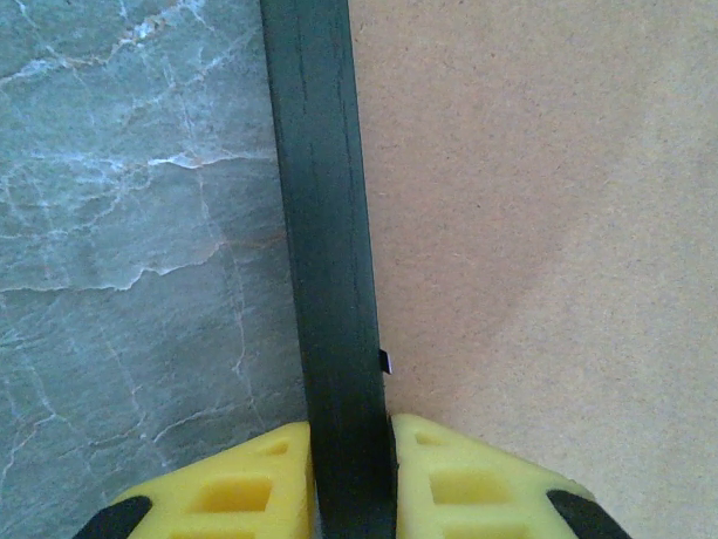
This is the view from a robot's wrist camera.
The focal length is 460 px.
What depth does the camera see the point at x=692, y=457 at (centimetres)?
That's 11.7 centimetres.
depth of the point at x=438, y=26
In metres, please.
It's about 0.094 metres away.
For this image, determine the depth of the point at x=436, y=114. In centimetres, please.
The camera is 9.6 centimetres from the point at x=436, y=114.
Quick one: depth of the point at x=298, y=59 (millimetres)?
Estimated at 78 millimetres.
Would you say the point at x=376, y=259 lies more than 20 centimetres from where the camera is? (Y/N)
N.
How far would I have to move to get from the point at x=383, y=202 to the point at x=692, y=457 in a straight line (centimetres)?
About 10.3 centimetres, straight-line.
